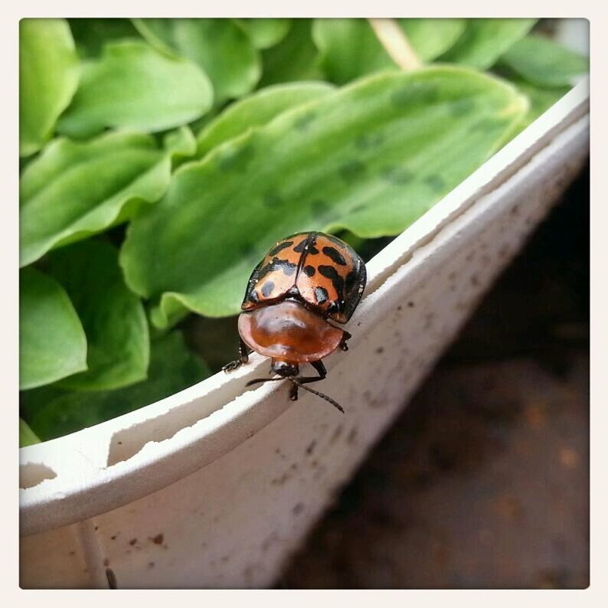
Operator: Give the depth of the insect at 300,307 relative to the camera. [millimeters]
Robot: I'd estimate 76 millimeters.
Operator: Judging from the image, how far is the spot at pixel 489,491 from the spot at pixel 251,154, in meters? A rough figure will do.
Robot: approx 0.04 meters
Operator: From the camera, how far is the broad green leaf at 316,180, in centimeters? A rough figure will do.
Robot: The broad green leaf at 316,180 sits about 8 centimeters away.
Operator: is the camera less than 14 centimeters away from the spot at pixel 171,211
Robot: Yes
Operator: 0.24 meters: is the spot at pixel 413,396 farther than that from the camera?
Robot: No
